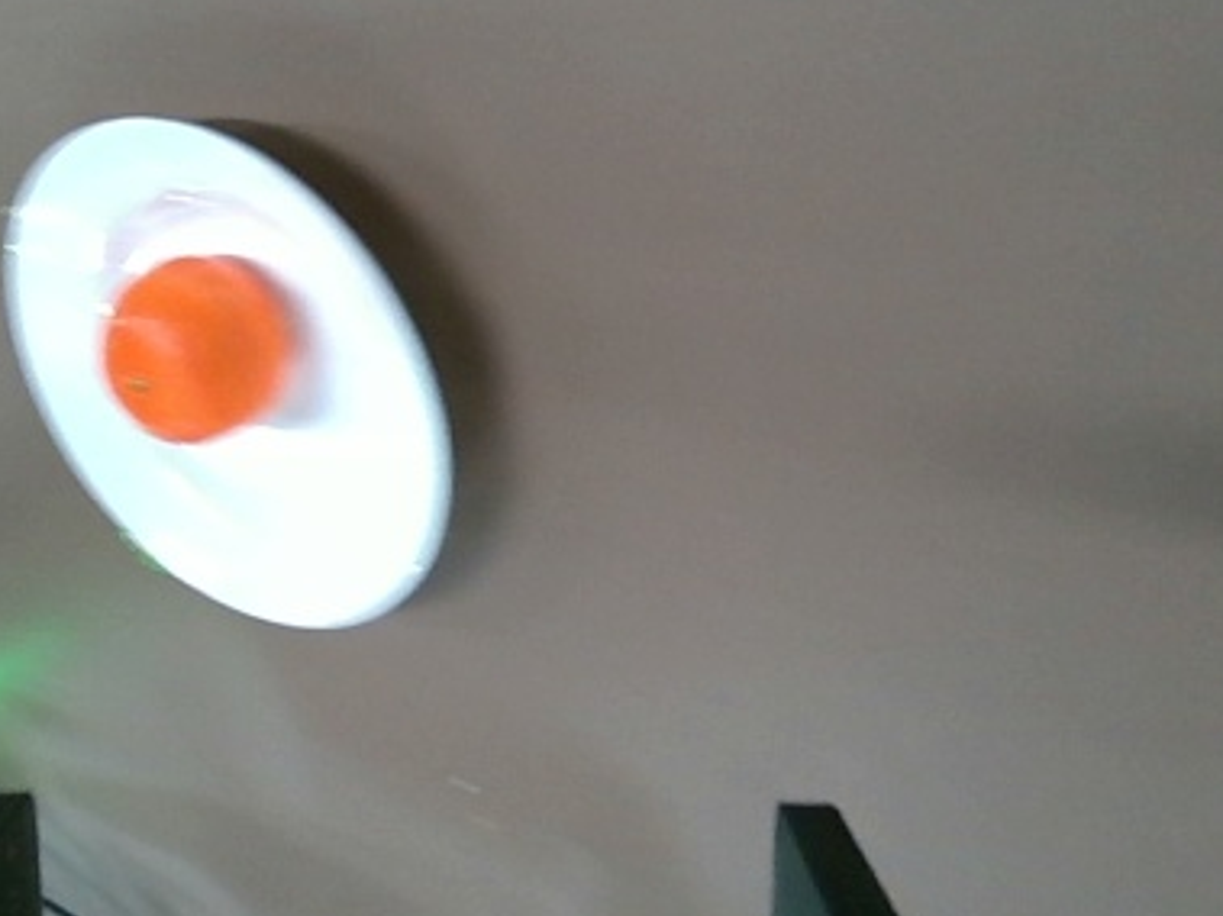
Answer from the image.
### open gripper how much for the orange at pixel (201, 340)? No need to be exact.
7 centimetres

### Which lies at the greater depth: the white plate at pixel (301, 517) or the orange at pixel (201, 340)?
The white plate

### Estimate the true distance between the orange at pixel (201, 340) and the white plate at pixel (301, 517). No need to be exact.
10 centimetres

